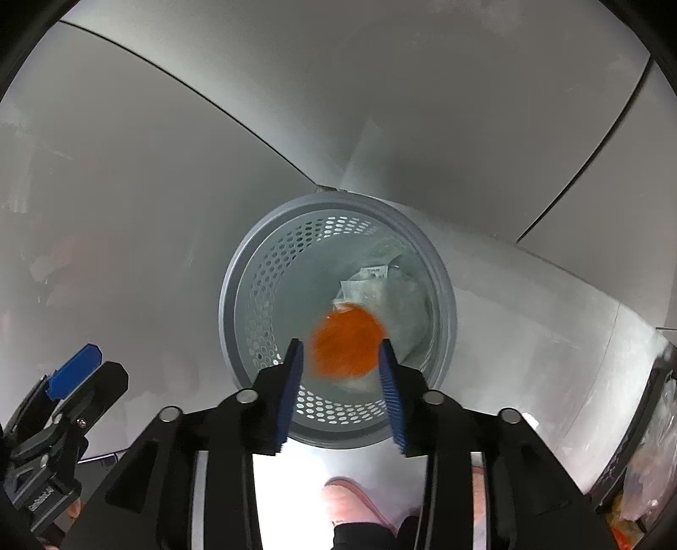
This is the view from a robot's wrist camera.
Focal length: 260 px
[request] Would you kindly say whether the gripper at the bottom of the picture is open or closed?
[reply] It is open
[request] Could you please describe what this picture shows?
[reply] A black gripper is held above a grey perforated bin on a shiny grey tiled floor, with a blurry orange object between its jaws and some clear plastic inside the bin.
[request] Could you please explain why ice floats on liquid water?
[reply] Ice floats because water expands as it freezes, making ice less dense than liquid water.
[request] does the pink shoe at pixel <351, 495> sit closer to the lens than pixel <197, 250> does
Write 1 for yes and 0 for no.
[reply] 0
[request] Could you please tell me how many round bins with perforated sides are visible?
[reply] One
